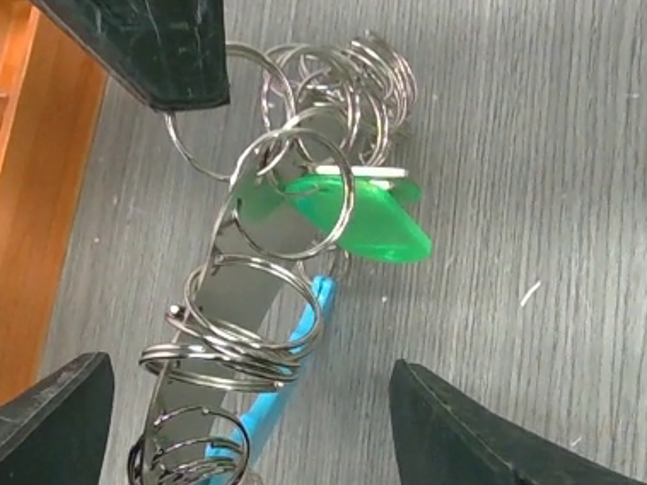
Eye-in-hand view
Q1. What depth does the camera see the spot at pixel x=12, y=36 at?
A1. 0.386 metres

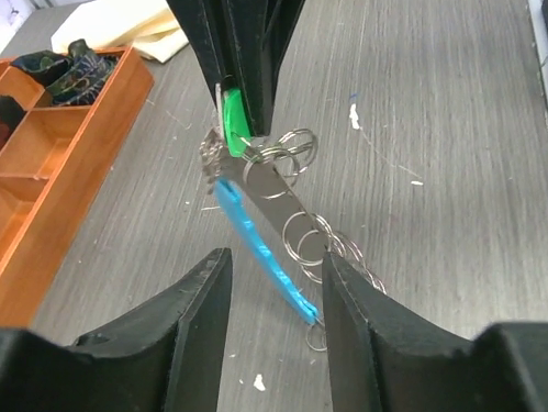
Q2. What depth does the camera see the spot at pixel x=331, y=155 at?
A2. 0.367 metres

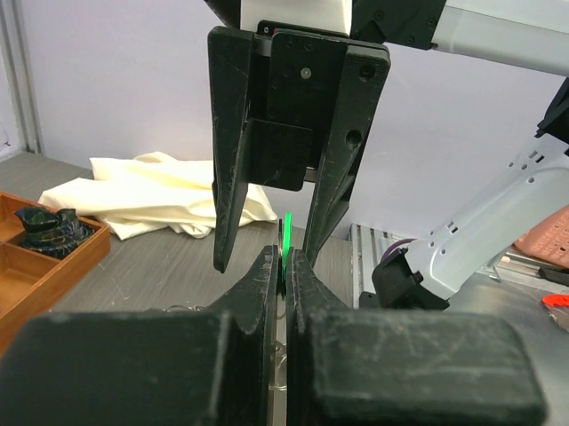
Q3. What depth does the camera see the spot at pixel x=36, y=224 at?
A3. 0.433 metres

